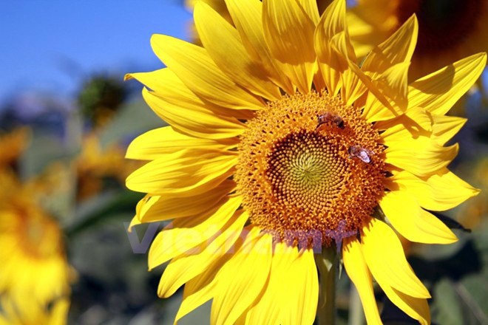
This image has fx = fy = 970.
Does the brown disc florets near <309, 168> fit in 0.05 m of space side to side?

No.

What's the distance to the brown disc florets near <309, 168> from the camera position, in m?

0.514 m.

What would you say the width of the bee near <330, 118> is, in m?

0.004 m.

